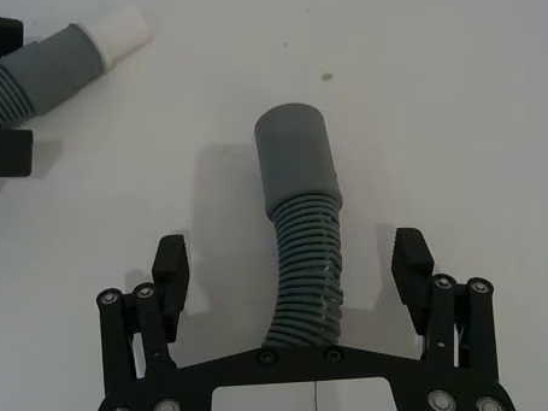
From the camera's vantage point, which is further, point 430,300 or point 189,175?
point 189,175

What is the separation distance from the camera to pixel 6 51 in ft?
0.648

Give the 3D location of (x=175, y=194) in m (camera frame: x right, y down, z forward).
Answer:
(-0.037, -0.004, 0.179)

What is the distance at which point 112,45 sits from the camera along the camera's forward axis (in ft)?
0.661

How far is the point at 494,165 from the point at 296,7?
0.115 metres

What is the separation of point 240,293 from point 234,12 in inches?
5.29

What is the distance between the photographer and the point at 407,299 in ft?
0.510

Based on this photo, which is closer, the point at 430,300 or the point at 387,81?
the point at 430,300

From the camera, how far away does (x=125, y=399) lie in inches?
4.28

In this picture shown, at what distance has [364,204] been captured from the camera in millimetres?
175

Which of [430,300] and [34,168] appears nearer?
[430,300]

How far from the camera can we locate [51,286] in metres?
0.165

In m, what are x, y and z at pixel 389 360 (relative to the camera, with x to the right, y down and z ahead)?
(0.028, 0.037, 0.114)

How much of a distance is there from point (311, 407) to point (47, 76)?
6.18 inches

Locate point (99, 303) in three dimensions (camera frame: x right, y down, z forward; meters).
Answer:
(-0.054, 0.030, 0.146)

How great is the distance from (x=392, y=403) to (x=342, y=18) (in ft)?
0.565

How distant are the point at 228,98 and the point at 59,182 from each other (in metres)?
0.075

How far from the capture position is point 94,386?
0.492 ft

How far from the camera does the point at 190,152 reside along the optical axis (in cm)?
18.7

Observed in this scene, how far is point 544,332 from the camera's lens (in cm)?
15.3

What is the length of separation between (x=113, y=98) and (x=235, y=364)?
13.3 cm
